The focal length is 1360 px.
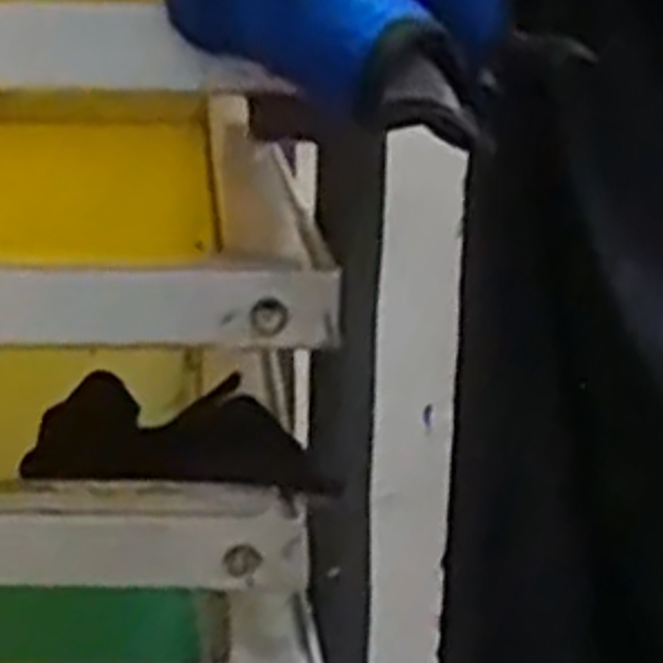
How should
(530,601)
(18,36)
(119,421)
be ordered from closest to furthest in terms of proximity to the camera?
1. (18,36)
2. (119,421)
3. (530,601)

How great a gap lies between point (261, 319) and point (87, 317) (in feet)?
0.180

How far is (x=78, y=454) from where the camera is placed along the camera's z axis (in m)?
0.533

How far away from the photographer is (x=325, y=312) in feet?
1.414

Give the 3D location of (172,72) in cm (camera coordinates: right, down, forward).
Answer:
(-4.6, -7.3, 39.4)

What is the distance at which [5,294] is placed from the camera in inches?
16.69

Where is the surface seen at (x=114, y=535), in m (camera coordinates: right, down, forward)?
(-0.070, 0.066, 0.435)

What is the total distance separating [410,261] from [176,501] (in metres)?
0.684

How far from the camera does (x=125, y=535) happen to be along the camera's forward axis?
0.436m

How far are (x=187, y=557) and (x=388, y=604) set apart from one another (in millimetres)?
840

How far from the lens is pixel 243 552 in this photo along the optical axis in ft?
1.450

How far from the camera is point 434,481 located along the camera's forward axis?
3.923ft

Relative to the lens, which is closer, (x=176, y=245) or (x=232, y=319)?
(x=232, y=319)

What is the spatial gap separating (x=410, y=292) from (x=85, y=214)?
0.524 metres

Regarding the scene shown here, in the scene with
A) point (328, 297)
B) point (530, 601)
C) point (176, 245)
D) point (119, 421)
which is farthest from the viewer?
point (530, 601)

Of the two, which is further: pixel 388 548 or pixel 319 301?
pixel 388 548

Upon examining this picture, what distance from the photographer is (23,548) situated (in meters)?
0.438

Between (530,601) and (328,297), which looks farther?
(530,601)

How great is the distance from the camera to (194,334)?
1.415ft

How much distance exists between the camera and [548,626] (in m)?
1.149

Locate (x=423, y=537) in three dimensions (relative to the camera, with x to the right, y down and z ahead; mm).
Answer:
(82, 182, 1208)

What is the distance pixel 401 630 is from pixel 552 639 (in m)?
0.155

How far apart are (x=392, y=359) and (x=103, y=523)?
73.8cm
